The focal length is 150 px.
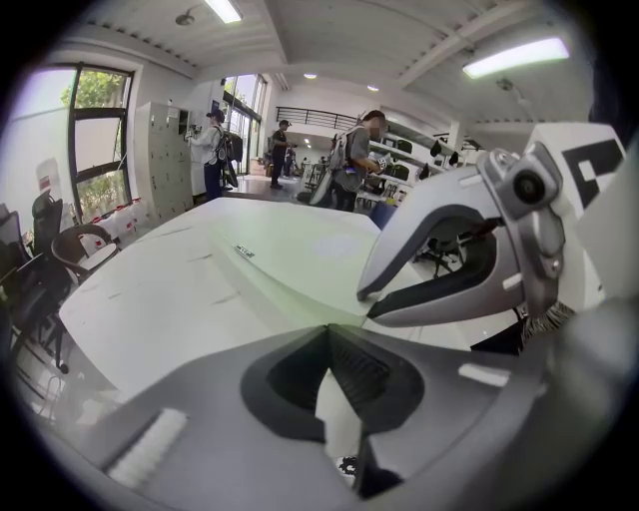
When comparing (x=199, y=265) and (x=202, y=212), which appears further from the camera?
(x=202, y=212)

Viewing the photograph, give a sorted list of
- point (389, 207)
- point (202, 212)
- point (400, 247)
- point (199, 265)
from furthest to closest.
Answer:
1. point (389, 207)
2. point (202, 212)
3. point (199, 265)
4. point (400, 247)

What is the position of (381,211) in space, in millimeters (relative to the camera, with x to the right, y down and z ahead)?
(785, -574, 1911)

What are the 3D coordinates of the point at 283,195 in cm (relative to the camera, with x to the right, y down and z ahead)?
(-84.2, -122.9, 297.8)

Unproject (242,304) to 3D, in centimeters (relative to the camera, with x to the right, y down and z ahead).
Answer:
(-10.8, 6.8, 18.0)

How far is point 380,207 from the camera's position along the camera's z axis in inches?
77.38

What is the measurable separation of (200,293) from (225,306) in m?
0.05

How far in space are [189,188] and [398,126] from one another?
12.027 feet

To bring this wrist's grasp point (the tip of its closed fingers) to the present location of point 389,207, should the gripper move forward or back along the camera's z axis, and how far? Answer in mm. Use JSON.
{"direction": "forward", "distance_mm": 1633}

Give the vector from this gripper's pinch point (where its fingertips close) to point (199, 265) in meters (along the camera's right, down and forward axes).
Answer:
(-0.227, -0.032, 0.112)

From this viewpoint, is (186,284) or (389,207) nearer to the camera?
(186,284)

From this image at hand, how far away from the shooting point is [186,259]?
0.22 metres

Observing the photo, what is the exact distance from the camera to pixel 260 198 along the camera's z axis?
107.22 inches

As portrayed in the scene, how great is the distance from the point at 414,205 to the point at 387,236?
2.5cm

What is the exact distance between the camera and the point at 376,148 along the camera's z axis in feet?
6.29

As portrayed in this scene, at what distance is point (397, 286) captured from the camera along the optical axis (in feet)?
0.88

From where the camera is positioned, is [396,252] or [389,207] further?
[389,207]

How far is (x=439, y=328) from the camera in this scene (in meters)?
0.19

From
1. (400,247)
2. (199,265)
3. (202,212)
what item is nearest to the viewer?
(400,247)

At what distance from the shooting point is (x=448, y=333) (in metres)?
0.18

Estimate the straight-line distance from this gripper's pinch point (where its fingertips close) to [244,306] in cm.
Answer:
13.2

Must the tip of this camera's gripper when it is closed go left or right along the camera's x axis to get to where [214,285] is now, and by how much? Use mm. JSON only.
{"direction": "left", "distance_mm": 171}

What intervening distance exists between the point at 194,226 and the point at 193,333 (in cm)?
33.9

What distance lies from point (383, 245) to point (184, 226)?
0.49m

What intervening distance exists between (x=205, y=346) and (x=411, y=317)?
0.640 ft

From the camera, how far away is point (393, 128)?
1.83 m

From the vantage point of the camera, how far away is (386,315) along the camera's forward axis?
0.299 ft
